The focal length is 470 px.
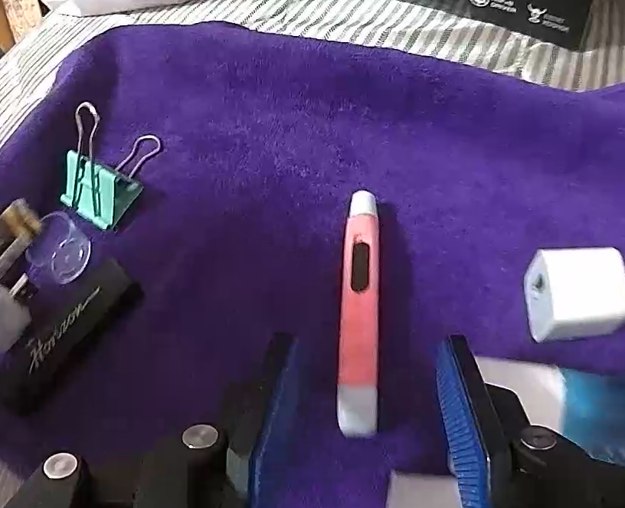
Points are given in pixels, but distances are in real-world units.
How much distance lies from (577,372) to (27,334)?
0.698ft

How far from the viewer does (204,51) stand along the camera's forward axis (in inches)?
8.57

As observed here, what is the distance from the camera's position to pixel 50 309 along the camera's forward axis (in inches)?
7.33

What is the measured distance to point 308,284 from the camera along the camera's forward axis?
0.177 metres

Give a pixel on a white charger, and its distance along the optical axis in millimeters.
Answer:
(579, 293), 131 millimeters

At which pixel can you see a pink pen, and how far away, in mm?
(358, 312), 152 mm

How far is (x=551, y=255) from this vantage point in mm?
140

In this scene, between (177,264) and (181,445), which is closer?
(181,445)

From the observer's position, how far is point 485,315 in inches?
6.31

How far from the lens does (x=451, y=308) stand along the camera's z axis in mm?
164

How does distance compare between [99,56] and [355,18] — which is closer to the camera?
[99,56]

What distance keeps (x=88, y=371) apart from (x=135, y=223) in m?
0.069

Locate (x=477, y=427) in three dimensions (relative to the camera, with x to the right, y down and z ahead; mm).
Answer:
(30, 33, 80)

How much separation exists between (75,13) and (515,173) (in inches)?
14.27

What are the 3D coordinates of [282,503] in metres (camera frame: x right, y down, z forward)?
(-0.012, 0.083, 0.141)

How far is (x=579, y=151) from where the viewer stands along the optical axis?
167 millimetres

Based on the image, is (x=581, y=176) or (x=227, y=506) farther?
(x=581, y=176)

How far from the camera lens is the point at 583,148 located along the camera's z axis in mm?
166

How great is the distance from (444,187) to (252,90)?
10.3 cm
